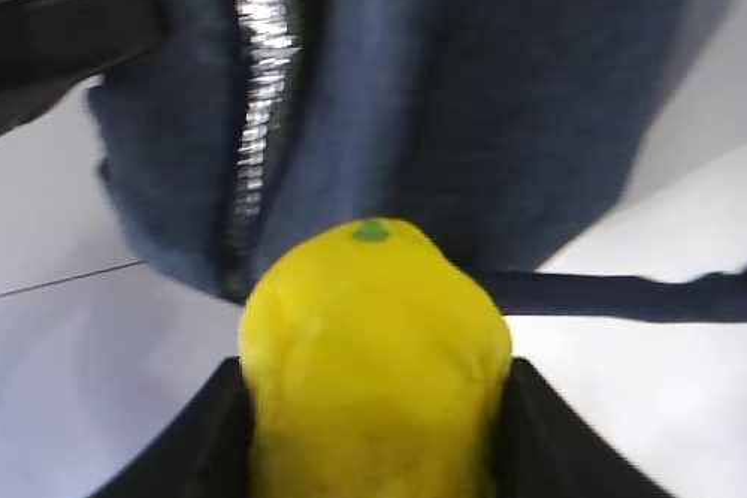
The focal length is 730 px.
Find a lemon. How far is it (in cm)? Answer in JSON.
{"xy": [375, 429], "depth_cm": 10.1}
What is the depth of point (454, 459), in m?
0.10
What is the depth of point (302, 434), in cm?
10.2
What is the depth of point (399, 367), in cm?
10.3
